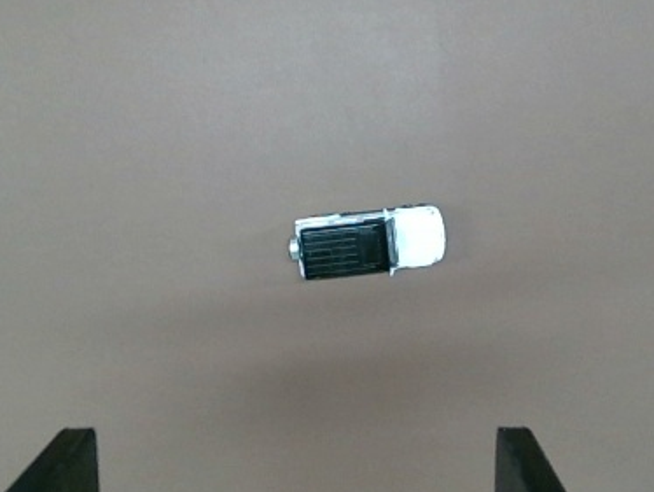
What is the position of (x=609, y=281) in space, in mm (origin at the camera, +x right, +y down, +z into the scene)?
(252, 31, 604)

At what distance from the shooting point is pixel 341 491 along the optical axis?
25.25 inches

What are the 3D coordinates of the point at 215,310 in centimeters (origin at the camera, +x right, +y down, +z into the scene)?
(-10.0, 5.7, 61.8)

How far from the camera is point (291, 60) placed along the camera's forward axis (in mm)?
579

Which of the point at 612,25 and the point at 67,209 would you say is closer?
the point at 612,25

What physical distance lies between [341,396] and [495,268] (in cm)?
18.0

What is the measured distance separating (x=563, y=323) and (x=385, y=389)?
0.17 m

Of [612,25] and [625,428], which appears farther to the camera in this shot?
[625,428]

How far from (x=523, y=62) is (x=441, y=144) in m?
0.10

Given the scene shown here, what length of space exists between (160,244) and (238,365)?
5.11 inches

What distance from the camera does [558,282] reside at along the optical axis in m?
0.60

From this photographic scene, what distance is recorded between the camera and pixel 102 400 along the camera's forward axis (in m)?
0.63

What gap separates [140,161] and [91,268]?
0.11 metres

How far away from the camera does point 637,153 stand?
58.4cm

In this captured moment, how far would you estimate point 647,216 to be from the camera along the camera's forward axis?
0.59 metres

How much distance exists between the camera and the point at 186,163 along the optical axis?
0.60 metres

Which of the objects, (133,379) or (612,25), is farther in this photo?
(133,379)

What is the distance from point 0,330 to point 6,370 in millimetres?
37

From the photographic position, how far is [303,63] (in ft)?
1.90

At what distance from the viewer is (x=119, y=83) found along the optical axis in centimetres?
58.6

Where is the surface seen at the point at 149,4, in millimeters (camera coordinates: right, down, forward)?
(-154, -209, 574)
